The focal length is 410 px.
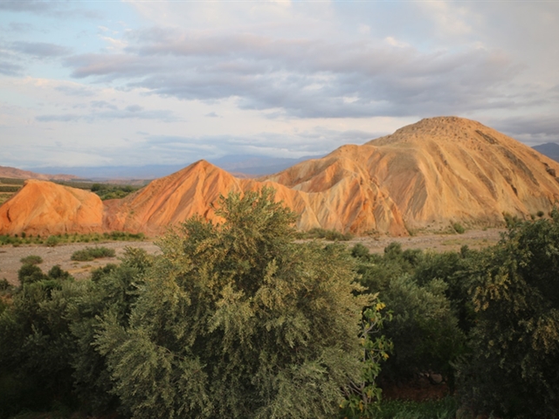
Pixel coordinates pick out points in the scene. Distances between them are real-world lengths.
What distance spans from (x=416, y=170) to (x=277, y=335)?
65.1m

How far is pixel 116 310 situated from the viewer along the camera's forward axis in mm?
12869

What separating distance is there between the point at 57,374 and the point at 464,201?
6621 centimetres

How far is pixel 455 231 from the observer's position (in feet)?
196

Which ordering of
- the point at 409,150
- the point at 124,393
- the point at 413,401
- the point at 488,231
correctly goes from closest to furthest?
the point at 124,393 < the point at 413,401 < the point at 488,231 < the point at 409,150

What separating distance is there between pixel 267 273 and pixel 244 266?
0.65 metres

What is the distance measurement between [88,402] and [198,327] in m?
6.67

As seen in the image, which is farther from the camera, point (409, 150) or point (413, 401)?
point (409, 150)

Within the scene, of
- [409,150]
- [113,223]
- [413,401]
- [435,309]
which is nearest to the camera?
[413,401]

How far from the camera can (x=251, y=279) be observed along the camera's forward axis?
1011cm

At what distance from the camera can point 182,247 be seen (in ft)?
32.6

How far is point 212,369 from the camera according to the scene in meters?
9.40

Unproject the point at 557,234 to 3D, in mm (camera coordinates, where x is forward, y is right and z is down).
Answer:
(10211, 6941, 622)

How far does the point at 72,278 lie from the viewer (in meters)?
21.7

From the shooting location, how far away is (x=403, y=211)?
2545 inches

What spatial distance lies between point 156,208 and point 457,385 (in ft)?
137

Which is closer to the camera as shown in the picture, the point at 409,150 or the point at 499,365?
the point at 499,365

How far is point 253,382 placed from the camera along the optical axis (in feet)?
28.8

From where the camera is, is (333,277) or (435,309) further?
(435,309)

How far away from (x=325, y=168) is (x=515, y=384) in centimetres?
5982

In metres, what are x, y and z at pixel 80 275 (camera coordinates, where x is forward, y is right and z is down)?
(27.97, -13.60, 4.51)

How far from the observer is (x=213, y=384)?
349 inches

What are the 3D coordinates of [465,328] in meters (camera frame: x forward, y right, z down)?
(17.04, 7.73, 4.97)
